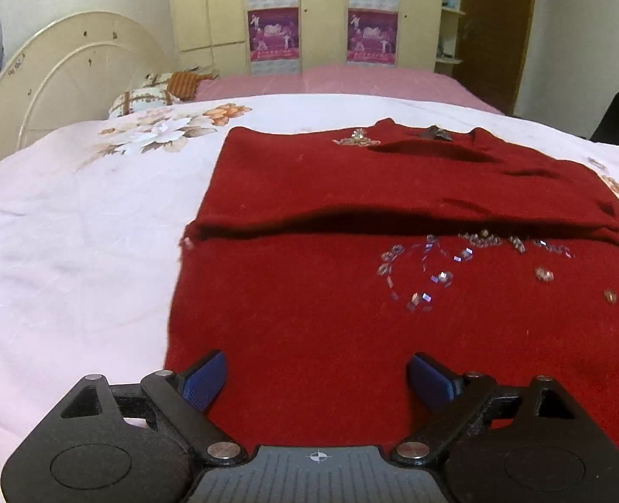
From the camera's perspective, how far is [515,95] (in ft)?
8.37

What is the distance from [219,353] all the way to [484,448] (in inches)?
4.18

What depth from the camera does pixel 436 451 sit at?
0.184 feet

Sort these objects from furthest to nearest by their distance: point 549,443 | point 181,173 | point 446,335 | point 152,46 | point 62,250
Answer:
point 152,46 > point 181,173 > point 62,250 > point 446,335 > point 549,443

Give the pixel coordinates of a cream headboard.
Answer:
[73, 68]

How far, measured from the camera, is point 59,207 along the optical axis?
242 mm

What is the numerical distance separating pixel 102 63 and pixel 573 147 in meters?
1.76

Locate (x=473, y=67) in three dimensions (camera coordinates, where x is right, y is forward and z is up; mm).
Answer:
(1528, 2407, 1792)

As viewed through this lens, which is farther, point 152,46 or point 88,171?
point 152,46

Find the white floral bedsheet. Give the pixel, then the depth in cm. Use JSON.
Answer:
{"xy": [69, 241], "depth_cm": 20.9}

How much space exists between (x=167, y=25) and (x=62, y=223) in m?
2.34

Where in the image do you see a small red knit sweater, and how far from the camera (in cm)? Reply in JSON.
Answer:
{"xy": [362, 310], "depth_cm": 15.6}

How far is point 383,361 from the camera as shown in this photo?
13.5 centimetres

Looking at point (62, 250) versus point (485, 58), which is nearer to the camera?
point (62, 250)

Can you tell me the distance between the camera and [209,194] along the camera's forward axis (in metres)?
0.22

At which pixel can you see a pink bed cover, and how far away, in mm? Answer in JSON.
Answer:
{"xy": [340, 81], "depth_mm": 1429}

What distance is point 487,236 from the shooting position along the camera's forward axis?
7.91 inches

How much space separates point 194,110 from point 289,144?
8.62 inches

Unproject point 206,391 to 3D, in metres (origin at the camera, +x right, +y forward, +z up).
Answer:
(-0.040, 0.111, -0.053)

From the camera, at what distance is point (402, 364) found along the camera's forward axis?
0.13 metres

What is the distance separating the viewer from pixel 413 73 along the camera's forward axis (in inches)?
67.85
